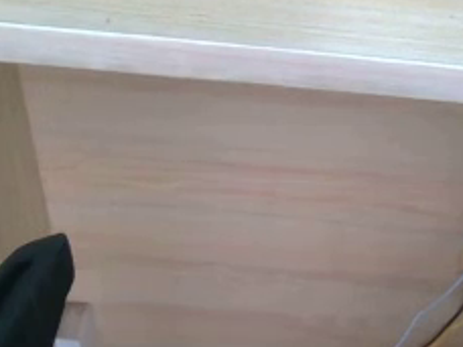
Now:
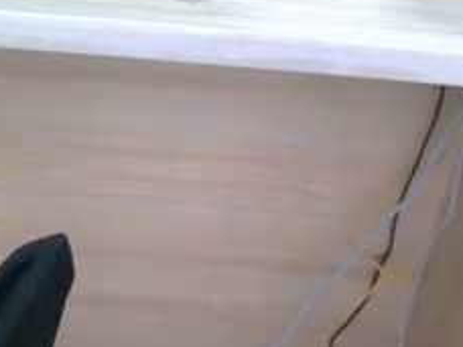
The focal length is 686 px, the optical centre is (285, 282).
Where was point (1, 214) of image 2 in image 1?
[100, 228]
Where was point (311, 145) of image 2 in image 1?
[425, 161]
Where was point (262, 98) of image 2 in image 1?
[382, 115]
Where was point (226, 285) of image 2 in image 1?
[318, 299]
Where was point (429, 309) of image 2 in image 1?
out of view
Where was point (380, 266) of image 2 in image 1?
out of view
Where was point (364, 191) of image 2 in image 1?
out of view
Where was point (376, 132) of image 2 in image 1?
out of view
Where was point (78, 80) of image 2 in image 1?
[197, 96]
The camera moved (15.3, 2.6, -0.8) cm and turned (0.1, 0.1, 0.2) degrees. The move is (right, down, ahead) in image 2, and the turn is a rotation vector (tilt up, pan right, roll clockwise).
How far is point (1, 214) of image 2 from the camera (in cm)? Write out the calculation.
In image 1: (100, 228)
Lens distortion: small
With the camera's turn undone = (100, 228) rotated by (-0.1, -0.1, -0.2) degrees = (99, 230)
Parallax in x = 99 - 1 = 98 px
Pixels from centre = 99 - 285 = -186 px
Depth = (focal length * move right - pixels from centre * move ahead) / parallax = (686 * 15.3 - (-186) * (-0.8)) / 98 = (10495.8 - 148.8) / 98 = 10347 / 98 = 105.6 cm
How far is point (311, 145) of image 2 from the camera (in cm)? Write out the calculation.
In image 1: (425, 161)
Lens distortion: small
With the camera's turn undone = (425, 161) rotated by (-0.1, -0.1, -0.2) degrees = (423, 162)
Parallax in x = 423 - 311 = 112 px
Pixels from centre = 423 - 285 = 138 px
Depth = (focal length * move right - pixels from centre * move ahead) / parallax = (686 * 15.3 - 138 * (-0.8)) / 112 = (10495.8 - (-110.4)) / 112 = 10606.2 / 112 = 94.7 cm
